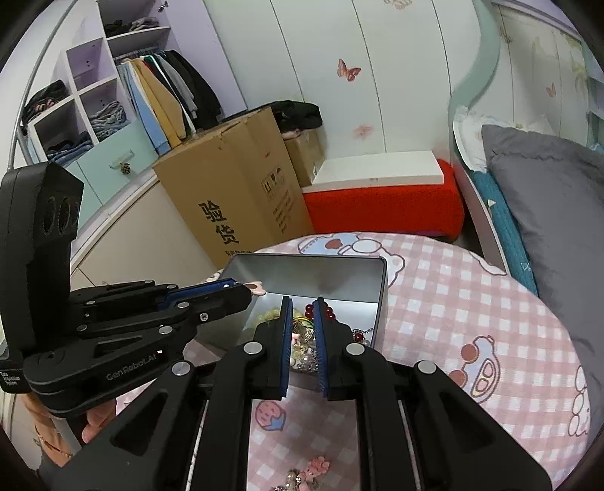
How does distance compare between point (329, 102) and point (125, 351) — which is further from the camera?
point (329, 102)

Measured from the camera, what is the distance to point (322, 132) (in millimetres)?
1204

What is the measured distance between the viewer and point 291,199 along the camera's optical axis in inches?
38.24

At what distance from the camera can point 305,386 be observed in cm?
16.1

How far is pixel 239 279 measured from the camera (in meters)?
0.23

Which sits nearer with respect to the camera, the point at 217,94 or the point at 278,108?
the point at 278,108

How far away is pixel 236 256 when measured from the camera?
0.722 feet

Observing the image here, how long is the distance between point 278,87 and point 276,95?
50 millimetres

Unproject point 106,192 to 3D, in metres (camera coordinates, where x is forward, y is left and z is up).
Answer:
(0.691, 0.794, 0.221)

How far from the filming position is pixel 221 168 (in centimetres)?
68.9

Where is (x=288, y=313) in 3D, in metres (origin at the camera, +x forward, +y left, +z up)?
(0.103, 0.006, -0.030)

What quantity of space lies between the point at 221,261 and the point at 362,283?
100.7cm

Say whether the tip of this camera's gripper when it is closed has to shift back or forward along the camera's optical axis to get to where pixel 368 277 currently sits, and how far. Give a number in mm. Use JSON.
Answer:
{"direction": "forward", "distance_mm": 54}

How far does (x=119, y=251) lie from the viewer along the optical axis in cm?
69.3

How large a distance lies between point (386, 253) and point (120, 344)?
24.6cm

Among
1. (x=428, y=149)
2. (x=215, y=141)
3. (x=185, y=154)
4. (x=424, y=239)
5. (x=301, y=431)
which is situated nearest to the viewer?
(x=301, y=431)

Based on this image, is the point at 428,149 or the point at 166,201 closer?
the point at 166,201

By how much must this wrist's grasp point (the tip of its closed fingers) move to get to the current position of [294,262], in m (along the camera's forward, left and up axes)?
(0.071, 0.007, 0.023)

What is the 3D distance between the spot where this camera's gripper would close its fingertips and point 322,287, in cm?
8.9

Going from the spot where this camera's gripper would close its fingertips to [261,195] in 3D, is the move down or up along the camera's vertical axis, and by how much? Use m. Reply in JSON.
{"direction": "up", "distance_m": 0.207}

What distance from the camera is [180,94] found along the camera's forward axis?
0.89 metres

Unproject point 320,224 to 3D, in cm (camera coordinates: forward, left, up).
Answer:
(120.5, -10.2, 11.0)

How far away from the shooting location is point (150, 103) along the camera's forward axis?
2.473 ft

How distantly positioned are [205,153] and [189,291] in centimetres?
65.1

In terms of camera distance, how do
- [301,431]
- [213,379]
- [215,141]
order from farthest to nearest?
[215,141] → [301,431] → [213,379]

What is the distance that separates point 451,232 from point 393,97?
737mm

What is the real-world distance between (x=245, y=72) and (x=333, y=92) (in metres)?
0.52
